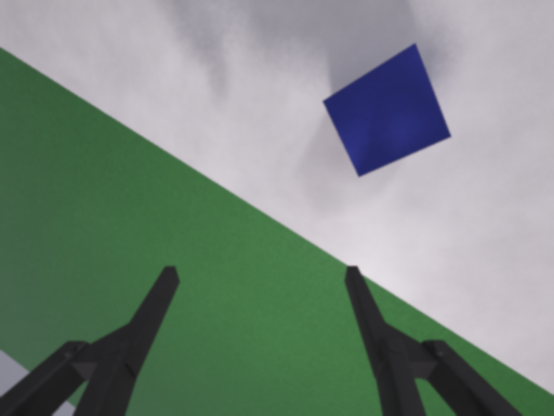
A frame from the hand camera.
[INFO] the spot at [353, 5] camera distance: 13.8 cm
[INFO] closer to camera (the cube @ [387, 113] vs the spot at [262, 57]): The cube @ [387, 113]
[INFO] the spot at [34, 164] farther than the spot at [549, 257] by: 123.5 cm
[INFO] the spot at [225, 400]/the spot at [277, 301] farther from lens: The spot at [225, 400]
